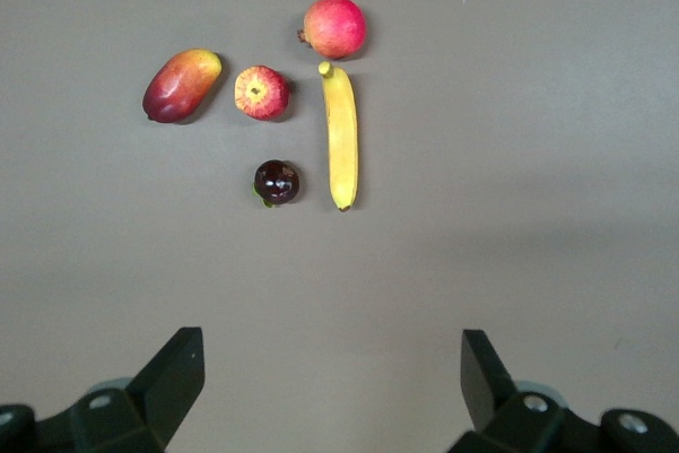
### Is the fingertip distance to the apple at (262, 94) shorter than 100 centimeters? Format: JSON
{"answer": true}

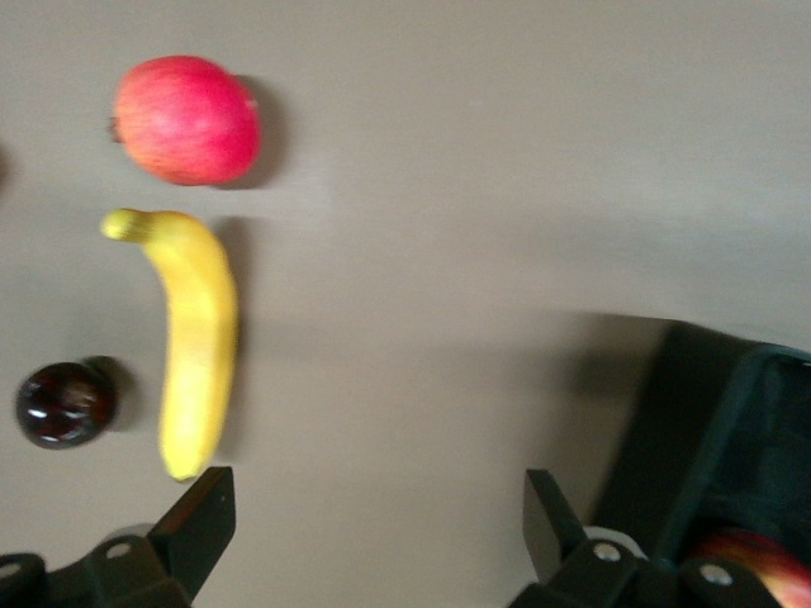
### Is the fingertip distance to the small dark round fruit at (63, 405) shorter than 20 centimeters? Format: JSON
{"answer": false}

